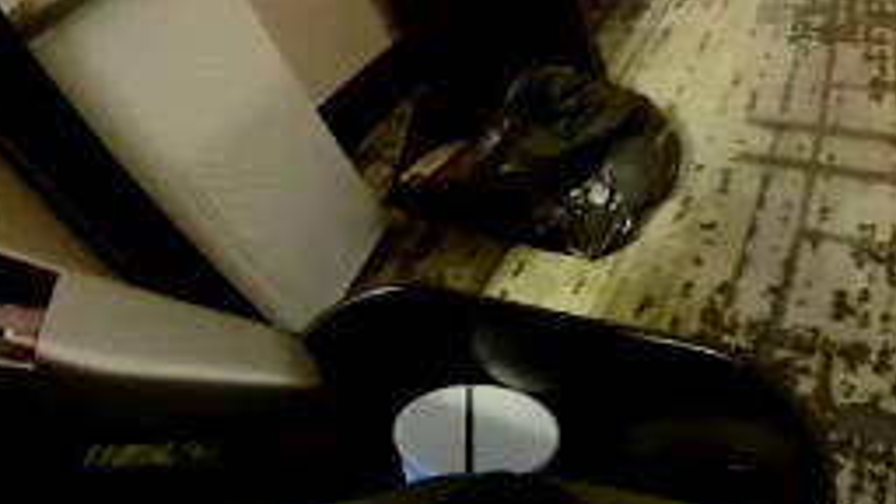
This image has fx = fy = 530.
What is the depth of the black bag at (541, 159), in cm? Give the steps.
Real span ≈ 23.0 cm
Edges: (518, 239), (568, 72)
Span in the image = √((568 - 518)² + (239 - 72)²) = 174 px
Depth = focal length × real span / span in the image = 530 × 23.0 / 174 = 70.1 cm
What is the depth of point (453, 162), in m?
0.619
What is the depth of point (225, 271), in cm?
60.8
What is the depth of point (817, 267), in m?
0.554
